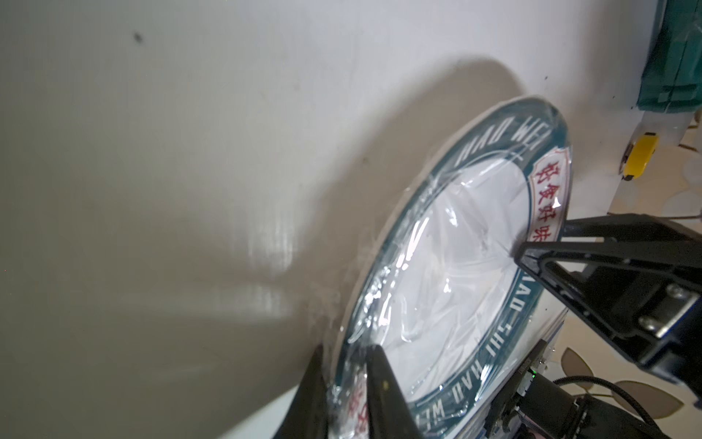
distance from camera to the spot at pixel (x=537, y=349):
41.8 cm.
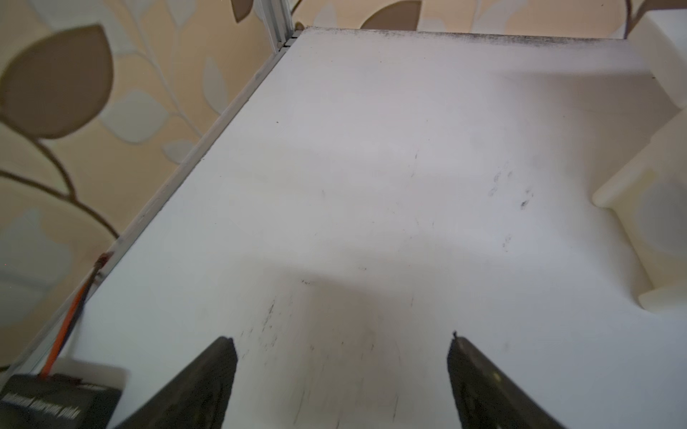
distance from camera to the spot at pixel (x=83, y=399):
14.4 cm.
